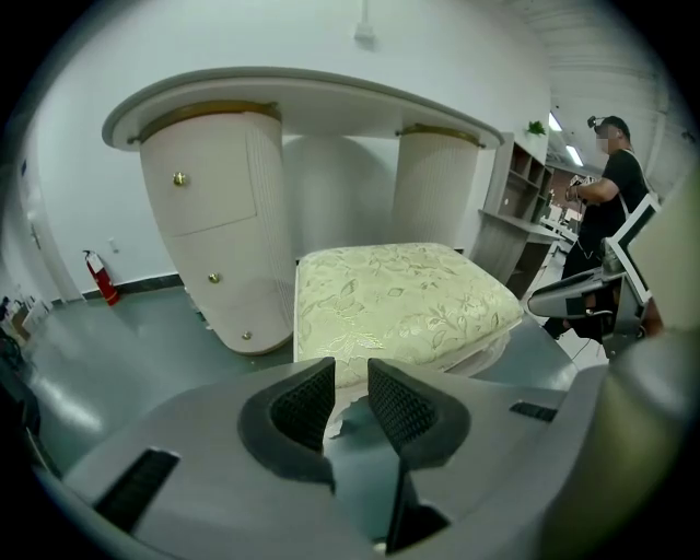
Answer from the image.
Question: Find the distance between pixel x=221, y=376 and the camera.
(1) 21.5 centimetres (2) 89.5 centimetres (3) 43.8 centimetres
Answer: 3

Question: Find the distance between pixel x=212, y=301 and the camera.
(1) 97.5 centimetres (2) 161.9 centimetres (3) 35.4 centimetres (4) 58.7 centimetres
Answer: 3

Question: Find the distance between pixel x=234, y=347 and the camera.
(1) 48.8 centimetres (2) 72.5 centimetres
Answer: 1

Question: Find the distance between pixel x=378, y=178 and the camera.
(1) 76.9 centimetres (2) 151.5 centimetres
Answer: 1

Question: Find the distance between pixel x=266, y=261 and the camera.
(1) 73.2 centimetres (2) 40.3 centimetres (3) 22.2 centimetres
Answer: 2

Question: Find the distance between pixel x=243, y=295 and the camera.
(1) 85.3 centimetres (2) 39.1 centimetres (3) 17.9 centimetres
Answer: 2

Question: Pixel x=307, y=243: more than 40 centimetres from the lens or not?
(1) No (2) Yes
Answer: 2

